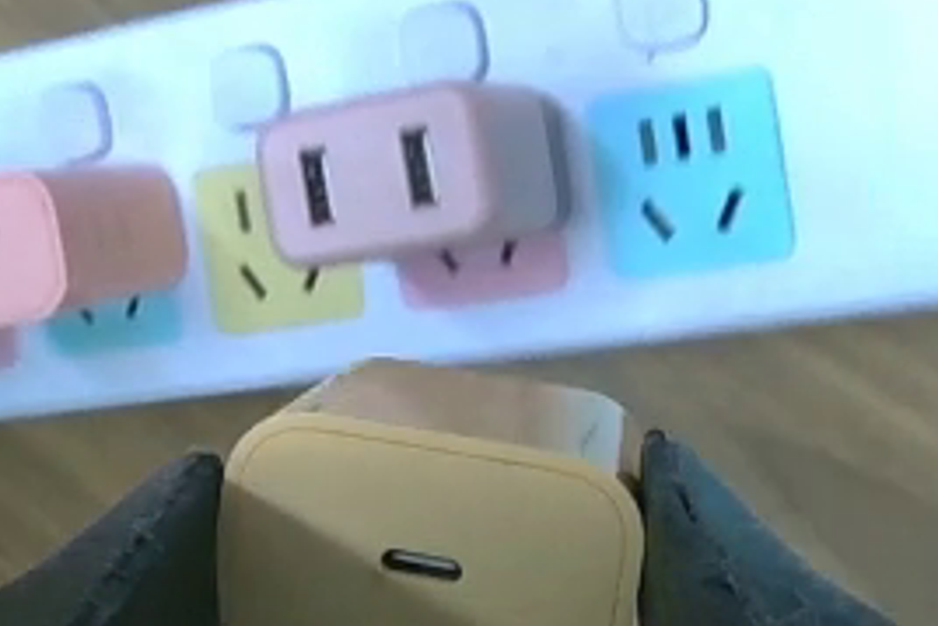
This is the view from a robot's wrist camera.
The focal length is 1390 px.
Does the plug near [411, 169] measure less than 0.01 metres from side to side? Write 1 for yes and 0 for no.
0

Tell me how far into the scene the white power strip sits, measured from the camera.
approximately 0.240 metres

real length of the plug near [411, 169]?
approximately 0.051 metres

